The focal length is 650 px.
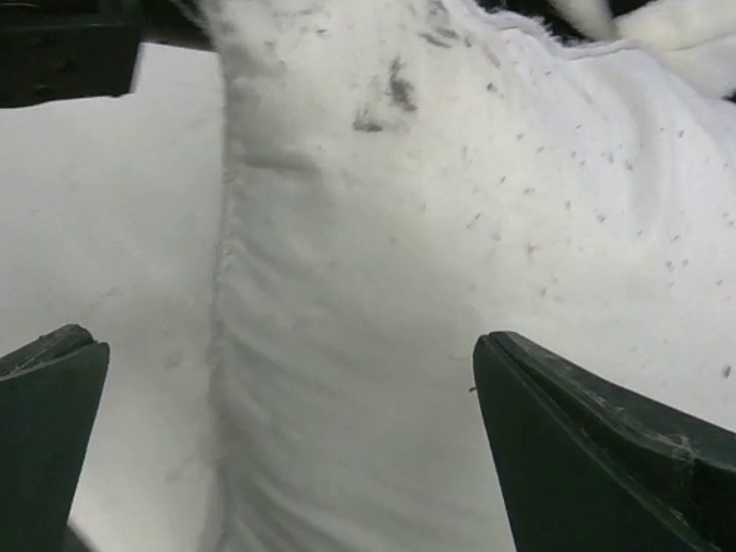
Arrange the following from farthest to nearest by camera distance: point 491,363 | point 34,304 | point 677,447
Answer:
point 34,304 → point 491,363 → point 677,447

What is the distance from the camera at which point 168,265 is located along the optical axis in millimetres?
432

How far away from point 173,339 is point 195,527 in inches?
4.61

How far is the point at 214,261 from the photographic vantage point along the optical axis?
441mm

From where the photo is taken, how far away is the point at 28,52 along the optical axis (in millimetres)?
184

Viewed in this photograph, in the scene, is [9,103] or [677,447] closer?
[677,447]

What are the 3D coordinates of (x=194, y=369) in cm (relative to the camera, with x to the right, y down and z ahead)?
(-11.4, 6.1, 41.4)

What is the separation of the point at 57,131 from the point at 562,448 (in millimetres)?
441

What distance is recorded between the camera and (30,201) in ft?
1.39

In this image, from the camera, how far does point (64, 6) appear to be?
0.587 ft

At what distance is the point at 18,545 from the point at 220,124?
40.8 cm

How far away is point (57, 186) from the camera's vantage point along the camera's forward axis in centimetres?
43.1

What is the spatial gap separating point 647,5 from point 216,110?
30.6 cm

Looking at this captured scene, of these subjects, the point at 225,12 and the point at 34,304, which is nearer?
the point at 225,12

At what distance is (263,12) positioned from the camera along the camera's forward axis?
7.39 inches

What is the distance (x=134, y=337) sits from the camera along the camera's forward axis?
1.349ft

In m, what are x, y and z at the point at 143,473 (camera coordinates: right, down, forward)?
(-0.138, 0.122, 0.386)

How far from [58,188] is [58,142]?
0.122 ft

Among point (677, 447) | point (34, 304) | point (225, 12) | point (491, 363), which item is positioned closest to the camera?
point (677, 447)

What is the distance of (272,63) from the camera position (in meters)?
0.18

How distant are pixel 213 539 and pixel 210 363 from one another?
107 millimetres

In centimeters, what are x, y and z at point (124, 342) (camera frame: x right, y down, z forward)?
(-15.9, 4.4, 40.8)

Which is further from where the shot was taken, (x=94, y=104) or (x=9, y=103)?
(x=94, y=104)
